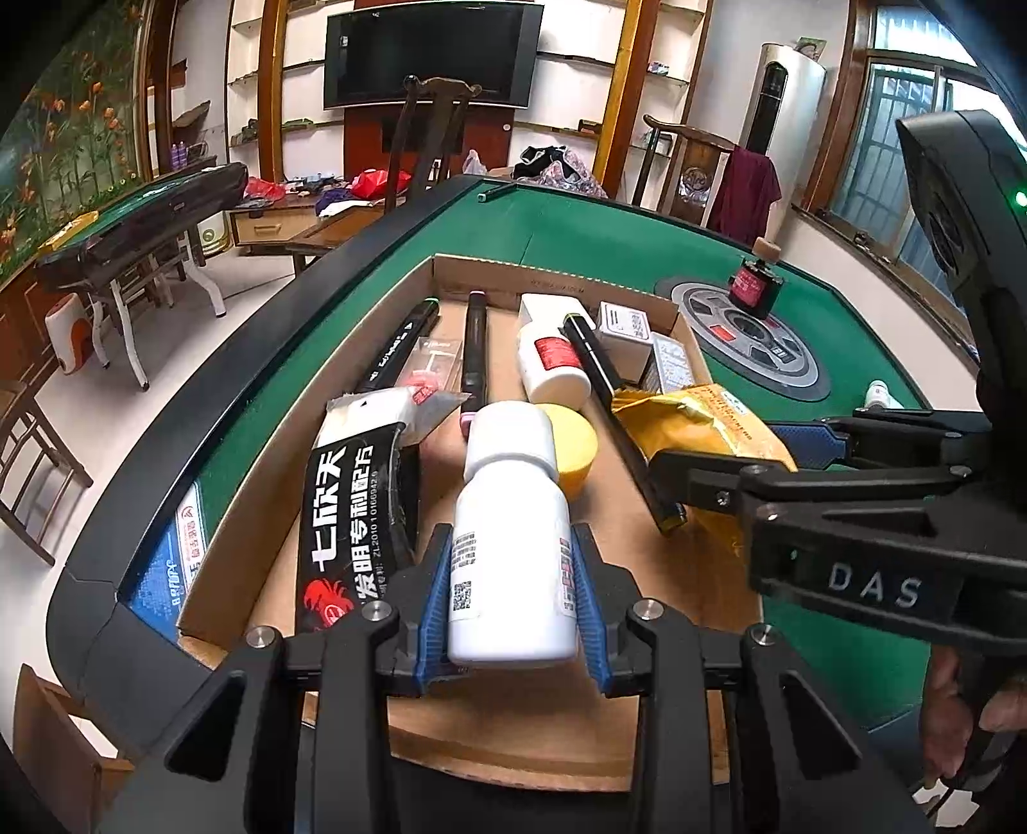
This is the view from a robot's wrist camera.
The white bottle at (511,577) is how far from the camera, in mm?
Roughly 87 millimeters.

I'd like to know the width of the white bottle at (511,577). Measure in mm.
Roughly 31 millimeters.

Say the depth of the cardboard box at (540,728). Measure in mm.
Roughly 112 millimeters.

